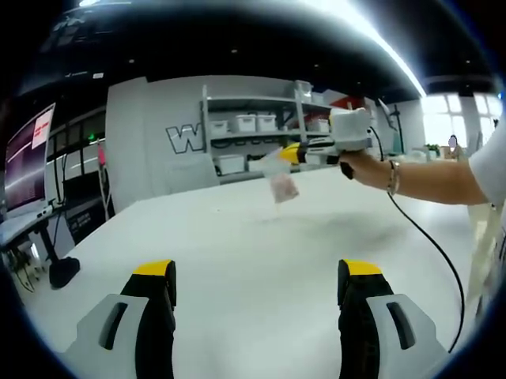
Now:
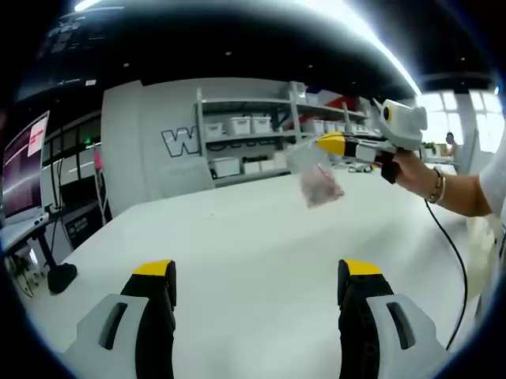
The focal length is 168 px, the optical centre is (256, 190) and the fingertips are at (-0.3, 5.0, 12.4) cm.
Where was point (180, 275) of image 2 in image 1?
[181, 272]
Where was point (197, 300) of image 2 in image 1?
[199, 295]
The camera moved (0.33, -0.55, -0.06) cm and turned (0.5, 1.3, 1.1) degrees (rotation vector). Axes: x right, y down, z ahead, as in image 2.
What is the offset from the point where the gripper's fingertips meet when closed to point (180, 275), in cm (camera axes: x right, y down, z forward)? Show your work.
In image 1: (181, 272)
Lens distortion: too large to triangulate
Depth by eye: about 22.2 cm
Right of the camera: about -12.1 cm
Down from the camera: about 13.5 cm
Offset = (right, down, depth) - fingertips = (-12.1, 13.5, 22.2) - (-0.3, 5.0, 12.4) = (-11.8, 8.5, 9.8) cm
Between the fingers? no
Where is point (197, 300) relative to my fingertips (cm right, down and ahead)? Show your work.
In image 1: (199, 295)
Lens distortion: too large to triangulate
Depth by eye: about 16.9 cm
Right of the camera: about -7.5 cm
Down from the camera: about 13.9 cm
Offset = (right, down, depth) - fingertips = (-7.5, 13.9, 16.9) - (-0.3, 5.0, 12.4) = (-7.2, 8.9, 4.5) cm
Between the fingers? no
